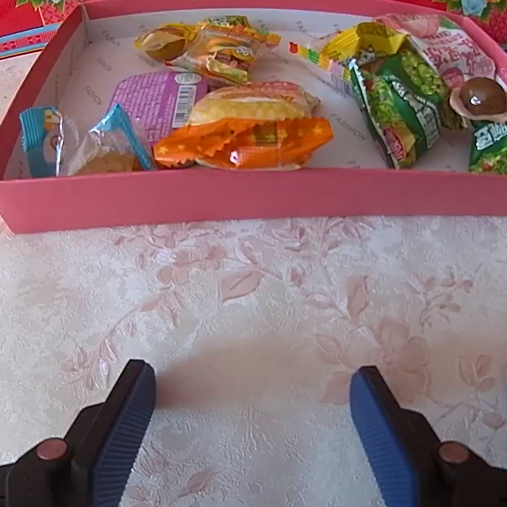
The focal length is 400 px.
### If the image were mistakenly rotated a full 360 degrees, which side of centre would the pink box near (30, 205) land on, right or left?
left

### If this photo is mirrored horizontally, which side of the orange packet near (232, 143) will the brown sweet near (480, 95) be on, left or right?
left

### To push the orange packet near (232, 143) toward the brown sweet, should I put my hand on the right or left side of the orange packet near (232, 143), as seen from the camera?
left

